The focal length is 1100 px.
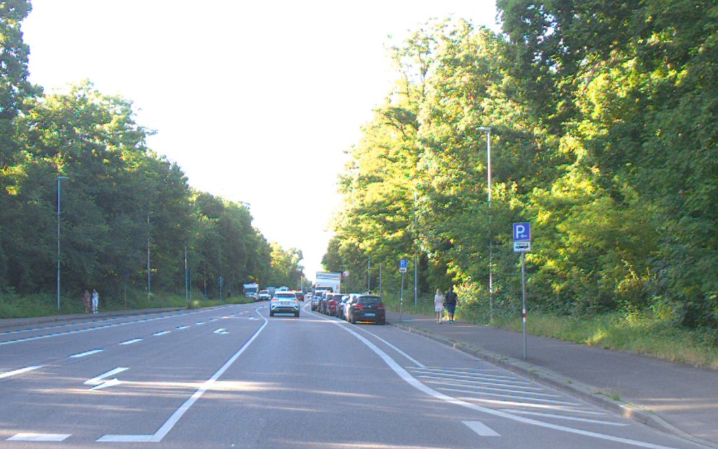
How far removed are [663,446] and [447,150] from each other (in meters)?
54.8

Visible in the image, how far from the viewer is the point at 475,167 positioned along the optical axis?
5627cm

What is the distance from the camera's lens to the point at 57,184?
7483 cm

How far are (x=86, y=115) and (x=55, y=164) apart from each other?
540 cm

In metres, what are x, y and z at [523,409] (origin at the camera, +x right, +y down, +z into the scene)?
(2.32, 2.48, 15.40)

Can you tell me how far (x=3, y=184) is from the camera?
6586 cm

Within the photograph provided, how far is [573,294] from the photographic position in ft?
138

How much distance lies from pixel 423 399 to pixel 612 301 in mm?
23221

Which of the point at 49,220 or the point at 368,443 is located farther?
the point at 49,220

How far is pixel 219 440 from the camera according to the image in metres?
11.1

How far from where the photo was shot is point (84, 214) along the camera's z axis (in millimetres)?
76755

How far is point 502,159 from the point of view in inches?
2175

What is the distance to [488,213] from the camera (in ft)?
167

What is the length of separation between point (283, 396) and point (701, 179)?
11434 mm

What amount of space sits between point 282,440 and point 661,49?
15.9 meters

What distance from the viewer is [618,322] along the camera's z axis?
105ft

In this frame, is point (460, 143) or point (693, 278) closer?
point (693, 278)

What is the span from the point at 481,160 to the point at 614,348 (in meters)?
28.0

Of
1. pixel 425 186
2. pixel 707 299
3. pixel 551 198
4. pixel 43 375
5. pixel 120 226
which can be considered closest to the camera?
pixel 43 375

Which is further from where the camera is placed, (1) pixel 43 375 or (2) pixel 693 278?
(2) pixel 693 278

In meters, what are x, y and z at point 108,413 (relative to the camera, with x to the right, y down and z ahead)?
(-3.14, 2.25, 13.58)

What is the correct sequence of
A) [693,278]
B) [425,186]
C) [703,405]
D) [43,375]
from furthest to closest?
[425,186] > [693,278] > [43,375] > [703,405]

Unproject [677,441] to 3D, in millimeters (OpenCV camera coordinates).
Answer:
(3571, 2321, 12264)
